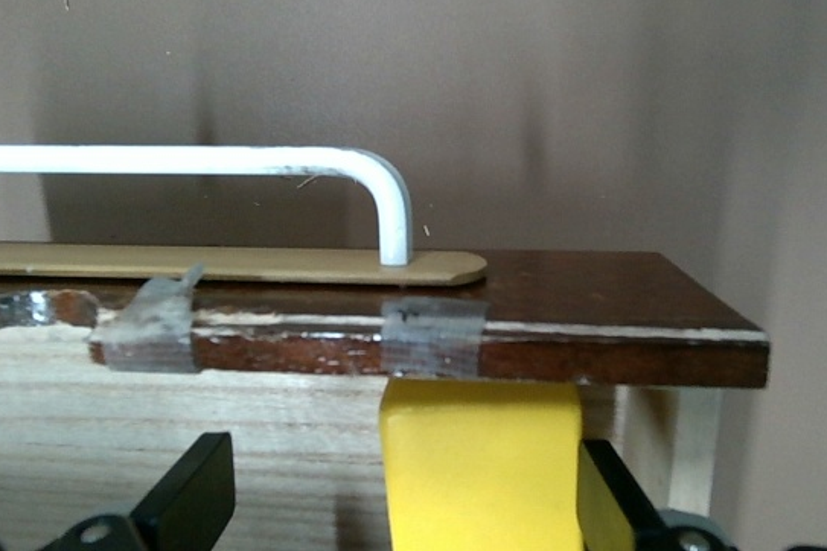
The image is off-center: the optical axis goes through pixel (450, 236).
> In cm, what are the coordinates of the handle in a camera-aligned frame (x right, y down, z forward) whose origin is the gripper's fingertip point?
(-0.9, -7.7, -1.3)
